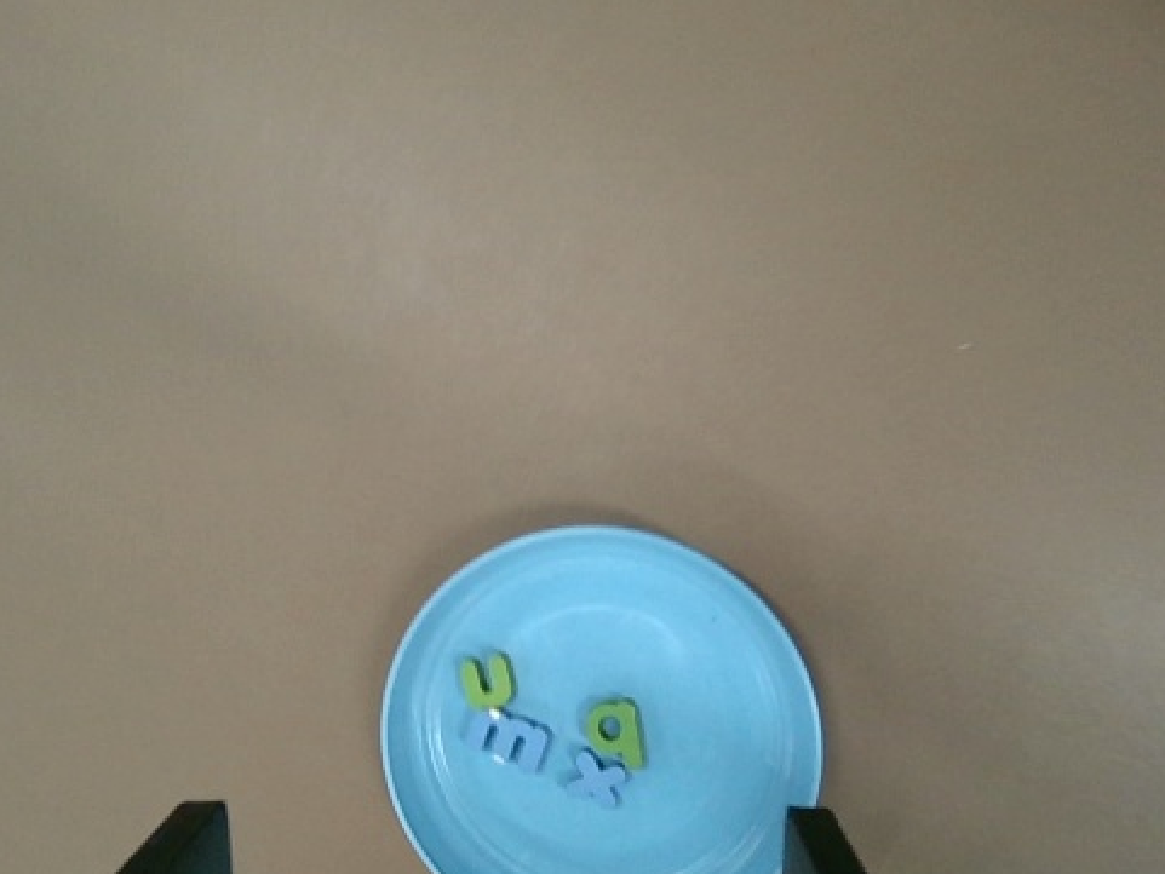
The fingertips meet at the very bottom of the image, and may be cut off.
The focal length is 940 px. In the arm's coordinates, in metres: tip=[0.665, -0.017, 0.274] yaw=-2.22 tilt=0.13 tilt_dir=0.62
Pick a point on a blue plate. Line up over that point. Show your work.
Blue plate: pixel (601, 613)
Going straight down, the gripper lands at: (617, 608)
Offset right in the picture ≈ -0.007 m
Offset up in the picture ≈ -0.003 m
Picture right, in the arm's axes = (cos(yaw), sin(yaw)) = (cos(-2.22), sin(-2.22)) = (-0.605, -0.797)
Picture up, in the arm's axes = (-sin(yaw), cos(yaw)) = (0.797, -0.605)
Move = offset right · picture right + offset up · picture up = -0.007 · (-0.605, -0.797) + (-0.003) · (0.797, -0.605) = (0.002, 0.007) m
Target = tip + move = (0.665, -0.017) + (0.002, 0.007) = (0.667, -0.010) m
Length of the move = √(0.002² + 0.007²) = 0.007 m
Lined up already (within 0.02 m)? 0.007 < 0.02, so yes
